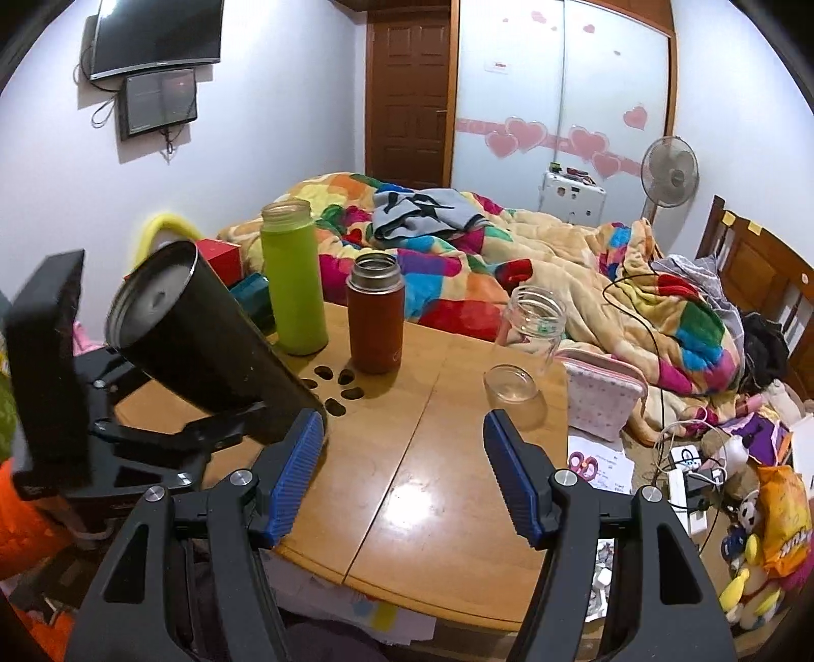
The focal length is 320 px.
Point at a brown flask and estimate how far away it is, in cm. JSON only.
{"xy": [375, 318], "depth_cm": 31.3}
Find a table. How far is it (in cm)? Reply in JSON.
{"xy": [433, 499], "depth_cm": 24.3}
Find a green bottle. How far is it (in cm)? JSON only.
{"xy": [294, 277], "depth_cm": 31.8}
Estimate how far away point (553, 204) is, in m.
1.48
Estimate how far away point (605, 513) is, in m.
0.06
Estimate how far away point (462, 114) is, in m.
1.72
